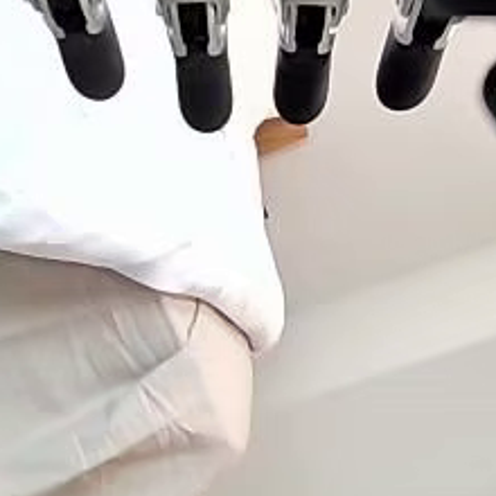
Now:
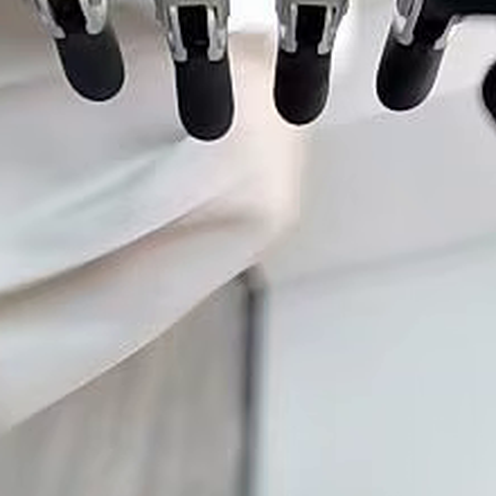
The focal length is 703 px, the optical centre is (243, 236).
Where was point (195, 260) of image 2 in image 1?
[155, 485]
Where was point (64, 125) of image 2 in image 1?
[49, 368]
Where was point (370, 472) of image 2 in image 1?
out of view
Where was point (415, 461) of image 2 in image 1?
out of view
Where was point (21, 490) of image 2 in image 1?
out of view
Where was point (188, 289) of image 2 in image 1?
out of view
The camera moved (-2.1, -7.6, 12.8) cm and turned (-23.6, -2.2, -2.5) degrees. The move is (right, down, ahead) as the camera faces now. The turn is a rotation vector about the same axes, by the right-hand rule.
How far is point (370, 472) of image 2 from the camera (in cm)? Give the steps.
Match in image 1: out of view, so can't triangulate
Estimated depth ≈ 169.9 cm
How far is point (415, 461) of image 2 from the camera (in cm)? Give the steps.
Match in image 1: out of view, so can't triangulate
Estimated depth ≈ 168.5 cm
